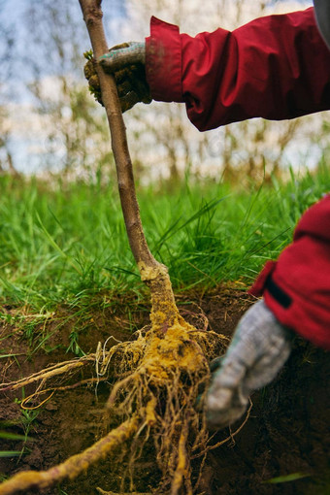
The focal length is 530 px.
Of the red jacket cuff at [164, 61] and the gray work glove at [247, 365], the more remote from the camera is the red jacket cuff.
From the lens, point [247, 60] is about 82 centimeters away.
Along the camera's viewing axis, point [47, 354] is 97 centimeters out.
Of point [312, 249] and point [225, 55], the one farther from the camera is point [225, 55].
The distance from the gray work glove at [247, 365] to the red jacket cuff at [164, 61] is 46 centimeters.
